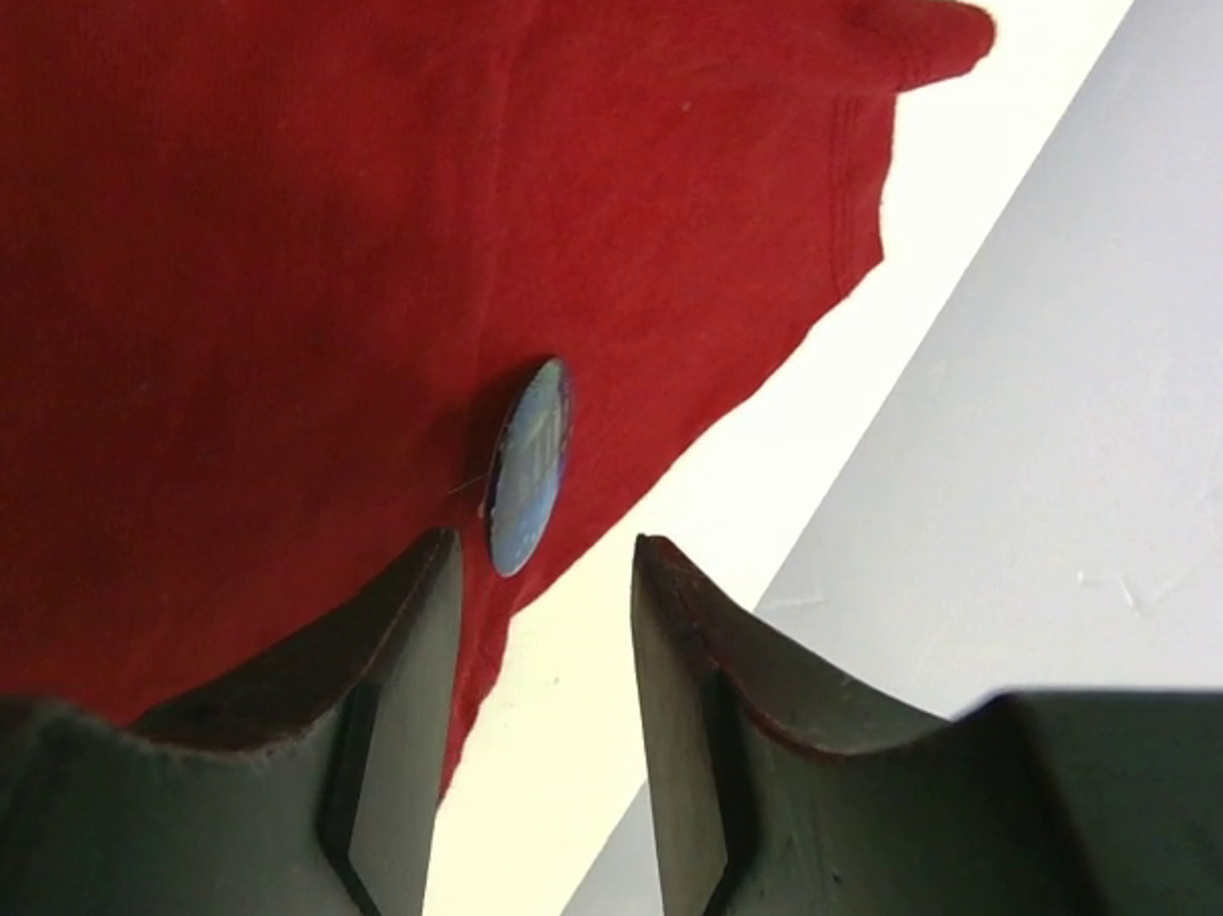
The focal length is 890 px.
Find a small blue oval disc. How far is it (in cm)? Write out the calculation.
Position in the image: (527, 470)
Opposite edges: (503, 575), (553, 360)
Size in the image = √((553 - 503)² + (575 - 360)²) = 221 px
Physical size ≈ 4.3 cm
Depth = focal length × physical size / size in the image = 890 × 4.3 / 221 = 17.3 cm
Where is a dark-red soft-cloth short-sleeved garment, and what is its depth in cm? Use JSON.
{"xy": [181, 206], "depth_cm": 10.0}
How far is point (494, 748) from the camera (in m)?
0.27
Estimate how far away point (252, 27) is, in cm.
9.6
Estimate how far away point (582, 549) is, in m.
0.23
